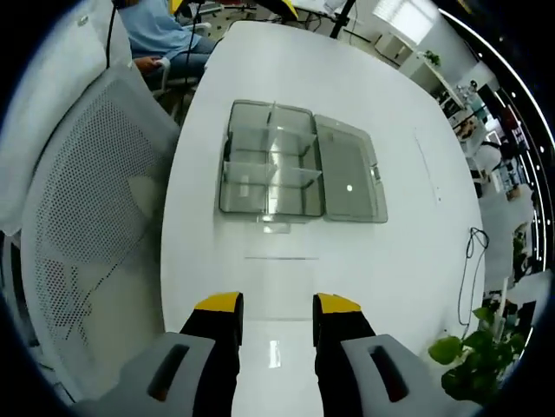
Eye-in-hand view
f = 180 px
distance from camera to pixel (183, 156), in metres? 0.228 m.
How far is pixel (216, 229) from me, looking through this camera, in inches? 8.5 in.
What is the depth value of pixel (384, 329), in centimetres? 22.8 cm.
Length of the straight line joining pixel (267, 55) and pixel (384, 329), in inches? 25.3 in.
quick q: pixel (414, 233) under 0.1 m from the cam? No.
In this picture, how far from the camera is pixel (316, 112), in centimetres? 30.5 cm.
